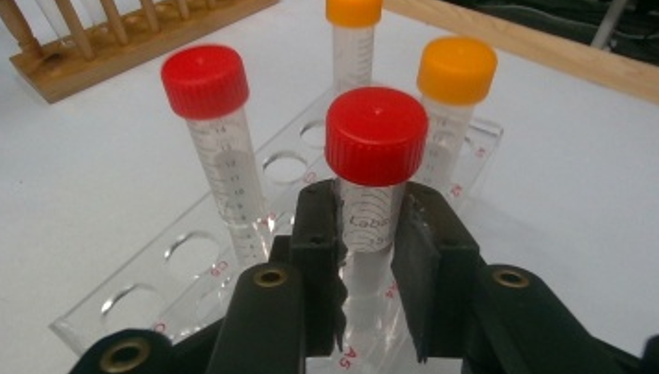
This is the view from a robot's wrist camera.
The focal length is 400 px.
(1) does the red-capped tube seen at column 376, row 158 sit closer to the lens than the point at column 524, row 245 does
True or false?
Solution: True
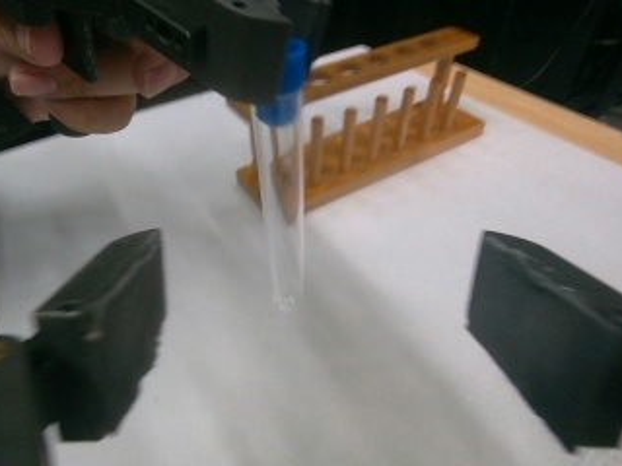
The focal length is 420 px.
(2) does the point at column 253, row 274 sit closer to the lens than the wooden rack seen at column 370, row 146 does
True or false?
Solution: True
